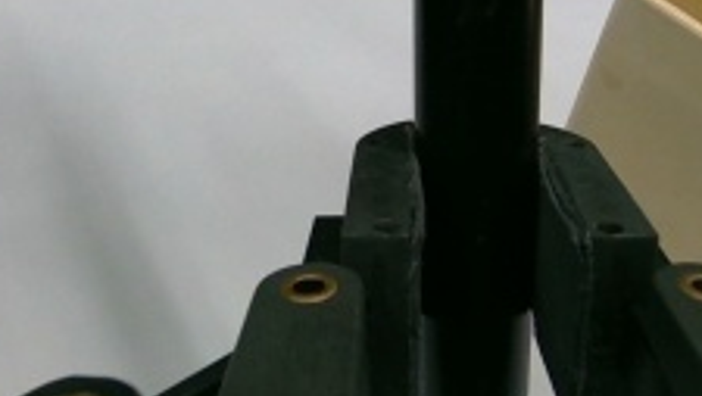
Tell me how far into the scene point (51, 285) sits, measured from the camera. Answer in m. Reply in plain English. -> Looking through the camera, point (51, 285) is about 0.221 m away.
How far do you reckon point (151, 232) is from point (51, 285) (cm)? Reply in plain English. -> distance from point (151, 232) to point (51, 285) is roughly 3.5 cm
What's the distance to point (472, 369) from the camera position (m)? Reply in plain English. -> Looking through the camera, point (472, 369) is about 0.089 m away.
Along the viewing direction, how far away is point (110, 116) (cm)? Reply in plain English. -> The distance between the lens and point (110, 116) is 28.4 cm.
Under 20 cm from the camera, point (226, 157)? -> no
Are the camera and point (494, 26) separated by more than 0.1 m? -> no
